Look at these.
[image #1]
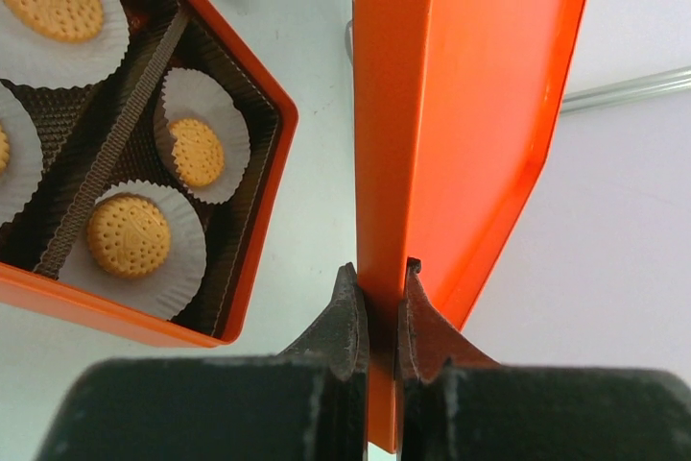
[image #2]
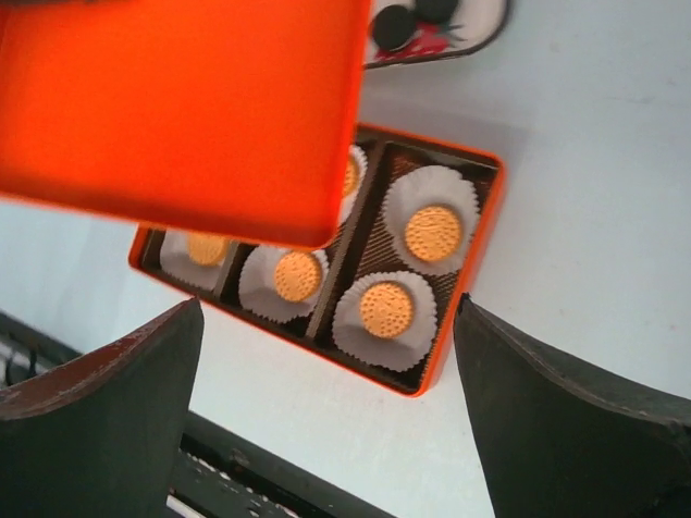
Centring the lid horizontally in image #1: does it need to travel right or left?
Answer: left
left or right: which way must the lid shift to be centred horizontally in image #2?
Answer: right
